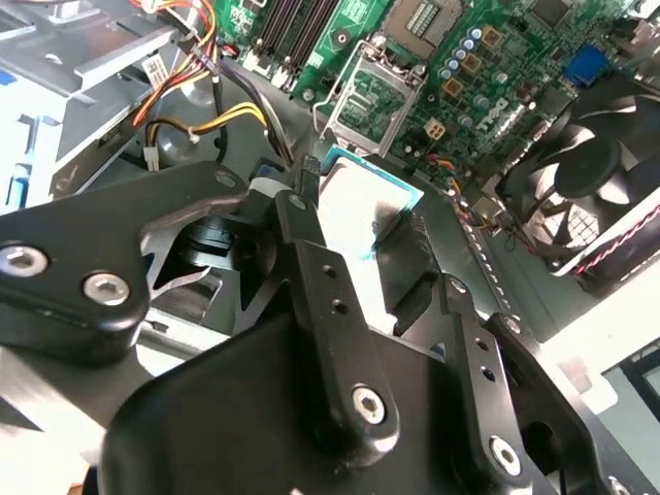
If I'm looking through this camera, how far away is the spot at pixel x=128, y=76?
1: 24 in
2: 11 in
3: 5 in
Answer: 2
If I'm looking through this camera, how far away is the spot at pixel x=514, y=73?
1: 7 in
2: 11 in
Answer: 2
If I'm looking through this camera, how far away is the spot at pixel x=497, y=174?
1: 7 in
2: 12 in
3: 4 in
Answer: 2
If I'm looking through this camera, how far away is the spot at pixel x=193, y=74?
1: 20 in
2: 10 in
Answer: 2
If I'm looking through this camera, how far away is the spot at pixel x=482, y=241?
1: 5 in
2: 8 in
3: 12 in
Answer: 3
